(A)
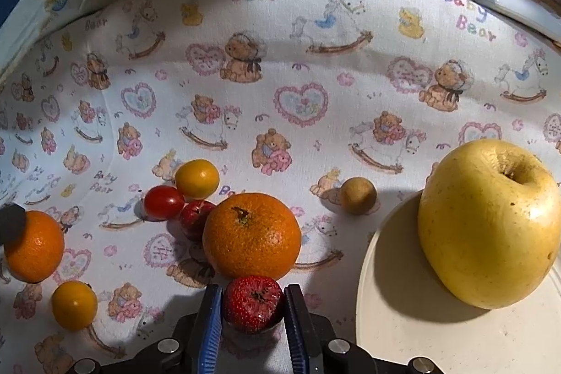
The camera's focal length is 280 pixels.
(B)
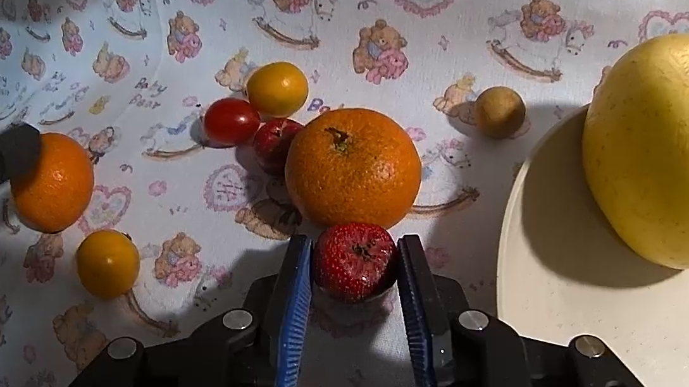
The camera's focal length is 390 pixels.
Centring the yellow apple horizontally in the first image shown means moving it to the left.
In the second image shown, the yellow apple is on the right.
